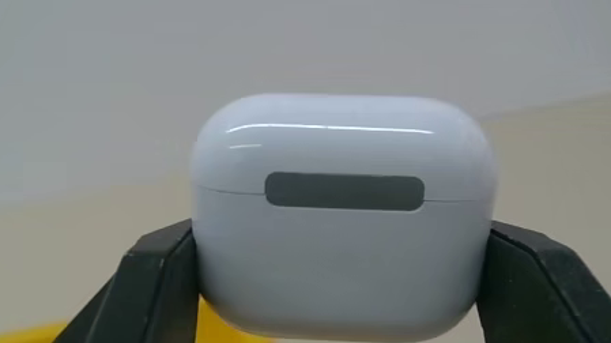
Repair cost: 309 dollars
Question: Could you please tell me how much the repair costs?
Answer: The repair costs 309 dollars.

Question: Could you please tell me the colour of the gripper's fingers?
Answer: Black or dark grey

Question: Find the true width of the white case at (343, 217). (Unit: centimetres) Tell me briefly.
Answer: Best guess: 4.8 cm.

Question: Need depth of the white case at (343, 217) from the camera. (Unit: centimetres) Answer in a sentence.
Answer: I'd estimate 8.4 cm.

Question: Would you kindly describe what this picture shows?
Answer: A shiny white earbud-style case with rounded corners is held between two dark gripper fingers, with a plain pale background and something yellow at the lower left.

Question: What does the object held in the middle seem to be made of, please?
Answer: It seems to be made of glossy plastic.

